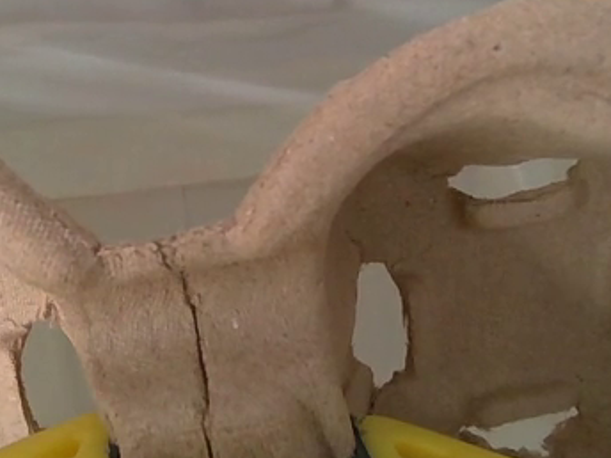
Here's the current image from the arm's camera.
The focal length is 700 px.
(1) How much distance separates the camera from the point at column 460, row 272, in centimetres?
Solution: It's roughly 11.4 centimeters from the lens.
(2) Tell me how far it is between the point at column 123, row 297 and the point at column 411, row 94. In centimetres, please.
Solution: My estimate is 3.7 centimeters.
(3) Would you say the point at column 123, row 297 sits under 13 centimeters away from the camera? (Y/N)
Solution: Y
(4) Camera-to-point at column 411, row 94 range, in centimetres?
Solution: The point at column 411, row 94 sits about 7.3 centimeters away.
(5) Pick the nearer of the point at column 608, row 201 and the point at column 313, row 300.
Solution: That would be the point at column 313, row 300.
